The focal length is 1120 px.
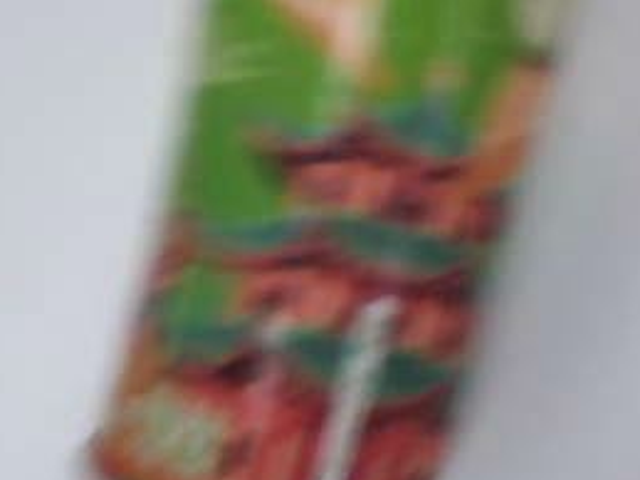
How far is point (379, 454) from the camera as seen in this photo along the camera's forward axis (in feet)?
0.60

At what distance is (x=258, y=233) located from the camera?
17.7cm

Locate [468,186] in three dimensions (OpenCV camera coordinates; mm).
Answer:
(23, -8, 177)

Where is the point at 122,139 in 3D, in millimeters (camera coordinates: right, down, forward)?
(-44, -22, 251)

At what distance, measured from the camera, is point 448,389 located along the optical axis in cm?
19.0

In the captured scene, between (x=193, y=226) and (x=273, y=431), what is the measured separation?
3.6 cm

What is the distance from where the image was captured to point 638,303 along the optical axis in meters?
0.23

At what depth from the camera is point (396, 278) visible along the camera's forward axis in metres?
0.18

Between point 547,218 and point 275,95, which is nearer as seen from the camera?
point 275,95

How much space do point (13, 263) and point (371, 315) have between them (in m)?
0.11

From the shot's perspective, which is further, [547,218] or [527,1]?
[547,218]

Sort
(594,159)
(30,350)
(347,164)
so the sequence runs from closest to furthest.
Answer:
1. (347,164)
2. (594,159)
3. (30,350)

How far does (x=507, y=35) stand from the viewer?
0.17 m

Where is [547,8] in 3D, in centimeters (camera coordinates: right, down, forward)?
(3.5, -3.5, 17.8)

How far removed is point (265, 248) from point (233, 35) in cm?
3.4

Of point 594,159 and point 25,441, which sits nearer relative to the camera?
point 594,159

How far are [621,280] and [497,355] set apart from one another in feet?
0.10

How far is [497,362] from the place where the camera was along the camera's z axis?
0.779ft

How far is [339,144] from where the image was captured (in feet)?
0.57

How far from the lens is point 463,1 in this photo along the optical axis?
170 millimetres

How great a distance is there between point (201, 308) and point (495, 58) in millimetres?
60

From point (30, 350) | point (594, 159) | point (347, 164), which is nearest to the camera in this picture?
point (347, 164)
